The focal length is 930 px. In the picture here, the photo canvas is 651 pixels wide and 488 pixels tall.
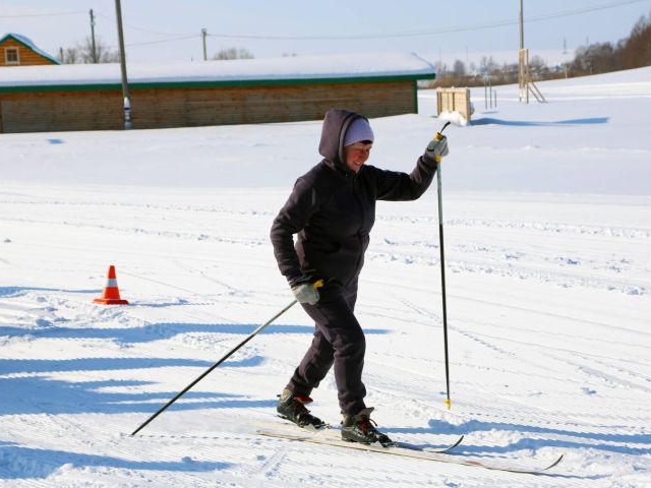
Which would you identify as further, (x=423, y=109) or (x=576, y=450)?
(x=423, y=109)

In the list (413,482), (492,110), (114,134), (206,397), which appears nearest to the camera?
(413,482)

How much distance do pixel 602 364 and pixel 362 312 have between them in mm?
2342

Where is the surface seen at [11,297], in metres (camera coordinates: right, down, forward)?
(-2.88, 0.49, 8.55)

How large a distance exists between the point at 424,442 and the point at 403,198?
4.29 ft

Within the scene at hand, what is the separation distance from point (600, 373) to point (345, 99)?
98.0ft

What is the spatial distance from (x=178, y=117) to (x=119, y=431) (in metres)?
30.7

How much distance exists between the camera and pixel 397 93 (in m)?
35.0

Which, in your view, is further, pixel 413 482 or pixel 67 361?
pixel 67 361

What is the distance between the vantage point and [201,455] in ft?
15.2

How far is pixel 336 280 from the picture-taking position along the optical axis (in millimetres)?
4781

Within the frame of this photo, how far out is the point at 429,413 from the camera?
17.4ft

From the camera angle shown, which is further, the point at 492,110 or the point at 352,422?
the point at 492,110

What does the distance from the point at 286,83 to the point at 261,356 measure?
28.4 m

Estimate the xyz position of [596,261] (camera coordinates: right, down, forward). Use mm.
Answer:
(2866, 188, 9783)

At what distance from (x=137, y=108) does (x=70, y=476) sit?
103 feet

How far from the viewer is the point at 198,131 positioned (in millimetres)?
30416

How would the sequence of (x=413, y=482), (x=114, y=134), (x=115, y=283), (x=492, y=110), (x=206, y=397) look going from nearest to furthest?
1. (x=413, y=482)
2. (x=206, y=397)
3. (x=115, y=283)
4. (x=114, y=134)
5. (x=492, y=110)

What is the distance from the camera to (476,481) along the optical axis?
4.23m

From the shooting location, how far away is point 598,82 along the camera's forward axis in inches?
2086

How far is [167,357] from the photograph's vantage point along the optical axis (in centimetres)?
660

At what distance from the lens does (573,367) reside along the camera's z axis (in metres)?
6.21

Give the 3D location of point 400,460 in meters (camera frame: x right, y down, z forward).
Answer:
(0.37, 1.06, 4.57)
